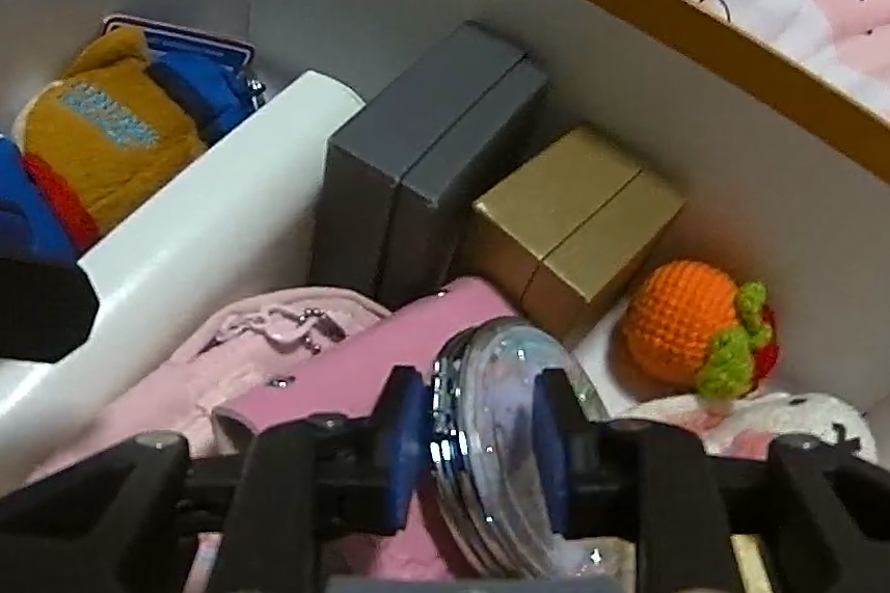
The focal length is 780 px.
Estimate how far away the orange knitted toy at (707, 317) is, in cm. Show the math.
Actual size ≈ 3.9 cm
Opposite edges: (683, 386), (724, 272)
Size in pixels = sqrt((724 - 683)^2 + (386 - 272)^2) = 121 px
Depth = focal length * actual size / size in pixels = 780 * 3.9 / 121 = 25.1 cm
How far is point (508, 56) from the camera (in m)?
0.238
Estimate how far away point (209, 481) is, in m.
0.088
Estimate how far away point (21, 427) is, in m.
0.147
